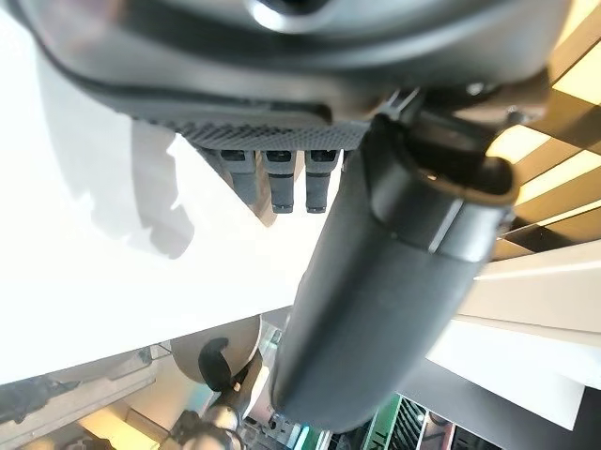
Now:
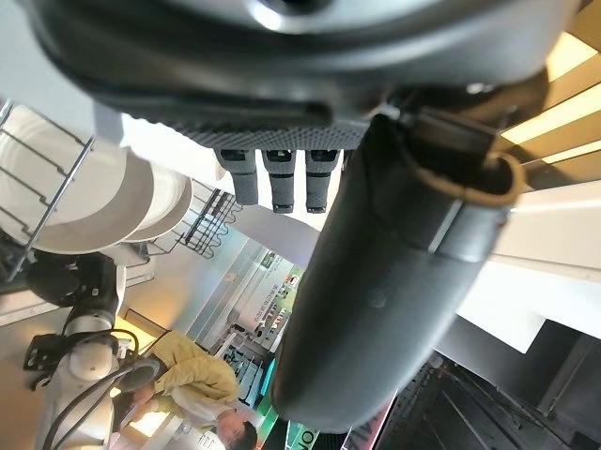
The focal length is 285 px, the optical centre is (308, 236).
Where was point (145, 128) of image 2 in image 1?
[164, 262]
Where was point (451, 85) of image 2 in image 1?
on the gripper
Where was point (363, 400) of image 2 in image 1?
on the gripper
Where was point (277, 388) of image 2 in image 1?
on the gripper
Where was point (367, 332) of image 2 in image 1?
on the gripper
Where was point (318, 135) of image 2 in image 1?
on the gripper
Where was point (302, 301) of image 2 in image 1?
on the gripper
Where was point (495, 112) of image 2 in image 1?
on the gripper
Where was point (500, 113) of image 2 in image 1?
on the gripper
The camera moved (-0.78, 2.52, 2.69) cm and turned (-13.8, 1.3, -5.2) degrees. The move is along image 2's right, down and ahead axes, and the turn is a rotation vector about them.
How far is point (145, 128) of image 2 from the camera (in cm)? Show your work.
In image 1: (164, 262)
Lens distortion: small
Corrected for the turn = (164, 262) rotated by (13.8, -1.3, 5.2) degrees = (155, 179)
Shift in y = 179 - 128 = 51 px
Pixels from centre = 179 - 236 = -57 px
Depth = (focal length * move down - pixels from centre * move ahead) / shift = (285 * 2.52 - (-57) * 2.69) / 51 = (718.2 - (-153.33)) / 51 = 871.53 / 51 = 17.1 cm
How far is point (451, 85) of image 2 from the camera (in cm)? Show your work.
In image 1: it moves with the camera, so can't triangulate
Depth ~ 4.8 cm
